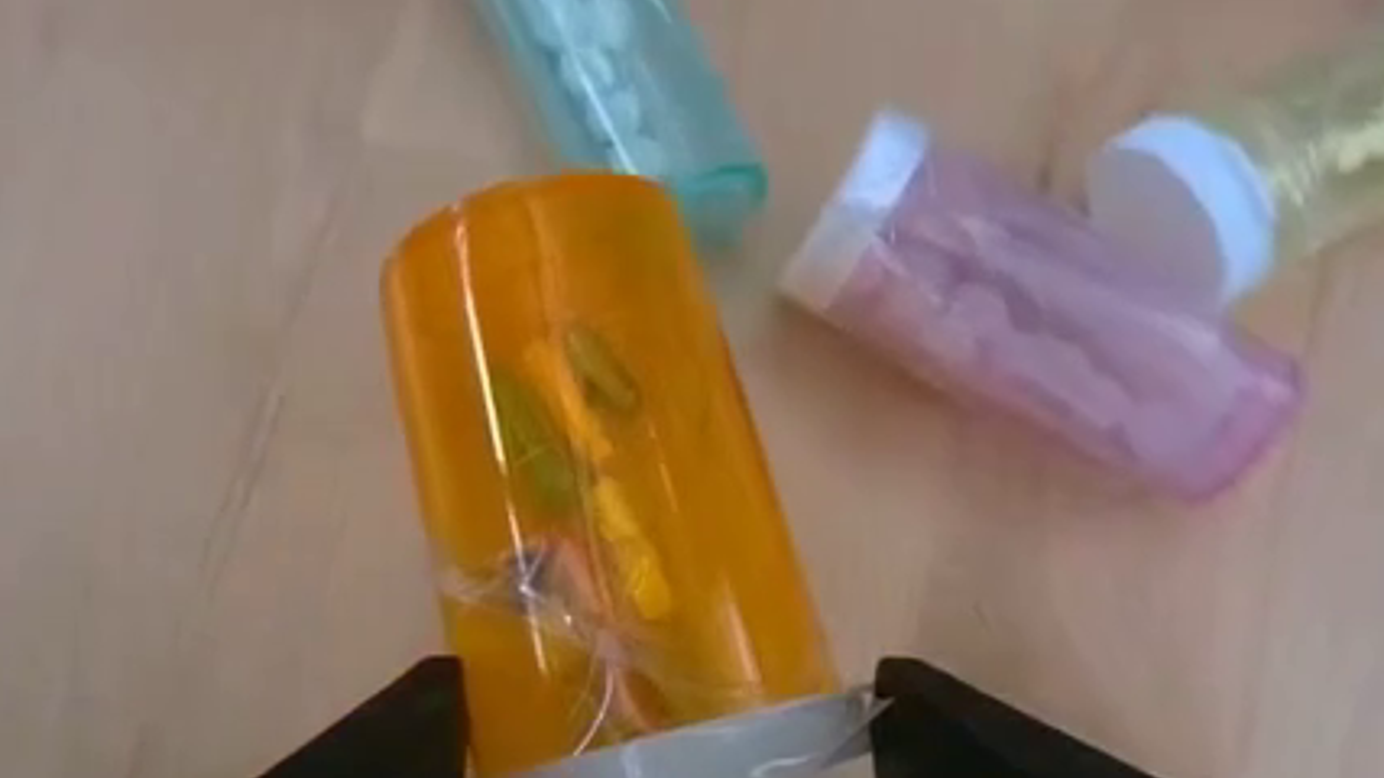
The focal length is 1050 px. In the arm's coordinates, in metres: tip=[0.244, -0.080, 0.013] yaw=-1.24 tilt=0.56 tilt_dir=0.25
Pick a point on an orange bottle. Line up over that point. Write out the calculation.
Orange bottle: pixel (620, 585)
Going straight down, the gripper lands at: (666, 718)
Gap right in the image ~ -0.006 m
Gap up in the image ~ 0.013 m
Image right, in the arm's axes = (cos(yaw), sin(yaw)) = (cos(-1.24), sin(-1.24)) = (0.325, -0.946)
Image up, in the arm's axes = (-sin(yaw), cos(yaw)) = (0.946, 0.325)
Move = gap right * image right + gap up * image up = -0.006 * (0.325, -0.946) + 0.013 * (0.946, 0.325) = (0.010, 0.010) m
New position = tip + move = (0.244, -0.080) + (0.010, 0.010) = (0.254, -0.070) m
Length of the move = sqrt(0.010**2 + 0.010**2) = 0.014 m
Already lined up (within 0.02 m)? 0.014 < 0.02, so yes
